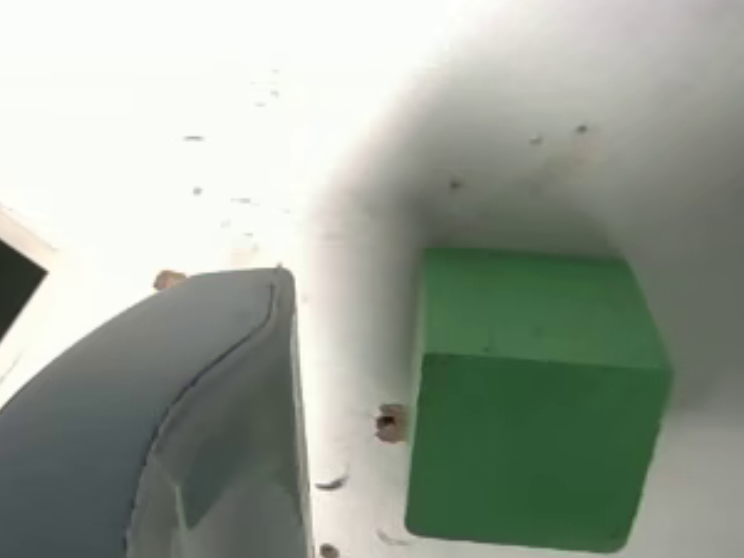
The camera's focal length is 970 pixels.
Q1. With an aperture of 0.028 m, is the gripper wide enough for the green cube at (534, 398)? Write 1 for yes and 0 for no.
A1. 0

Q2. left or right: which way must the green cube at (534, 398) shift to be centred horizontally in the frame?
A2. Left.

